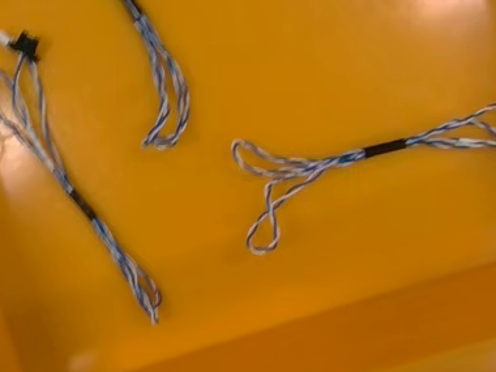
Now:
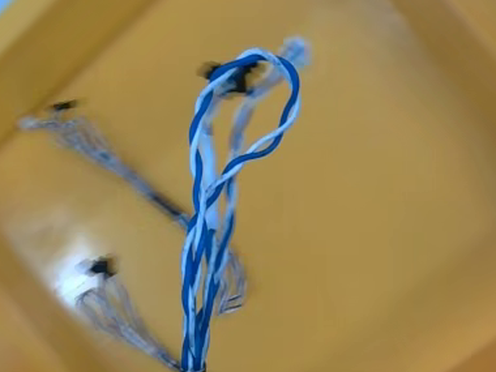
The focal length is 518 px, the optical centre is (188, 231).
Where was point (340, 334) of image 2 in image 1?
[268, 220]
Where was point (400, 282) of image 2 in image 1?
[353, 185]
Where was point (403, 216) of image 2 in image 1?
[387, 112]
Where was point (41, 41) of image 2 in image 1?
out of view
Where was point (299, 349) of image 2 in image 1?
[218, 221]
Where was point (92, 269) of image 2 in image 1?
[11, 44]
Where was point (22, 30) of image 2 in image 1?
out of view
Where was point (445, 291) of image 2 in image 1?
[396, 212]
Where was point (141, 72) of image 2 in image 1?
out of view
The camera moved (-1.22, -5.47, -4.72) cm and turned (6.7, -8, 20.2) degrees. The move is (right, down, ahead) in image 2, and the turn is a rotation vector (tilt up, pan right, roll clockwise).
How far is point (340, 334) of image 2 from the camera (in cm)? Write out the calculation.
In image 1: (268, 220)
Lens distortion: small
Corrected for the turn = (268, 220) rotated by (-6.7, 8, -20.2) degrees = (345, 239)
Disparity in y = 239 − 334 = -95 px
Pixels from centre = 239 − 231 = 8 px
Depth = (focal length × move down − pixels from centre × move ahead) ÷ disparity = (518 × (-5.47) − 8 × (-4.72)) ÷ (-95) = (-2833.46 − (-37.76)) ÷ (-95) = -2795.7 ÷ (-95) = 29.4 cm
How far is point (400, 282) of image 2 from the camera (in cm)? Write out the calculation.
In image 1: (353, 185)
Lens distortion: small
Corrected for the turn = (353, 185) rotated by (-6.7, 8, -20.2) degrees = (416, 174)
Disparity in y = 174 − 282 = -108 px
Pixels from centre = 174 − 231 = -57 px
Depth = (focal length × move down − pixels from centre × move ahead) ÷ disparity = (518 × (-5.47) − (-57) × (-4.72)) ÷ (-108) = (-2833.46 − 269.04) ÷ (-108) = -3102.5 ÷ (-108) = 28.7 cm
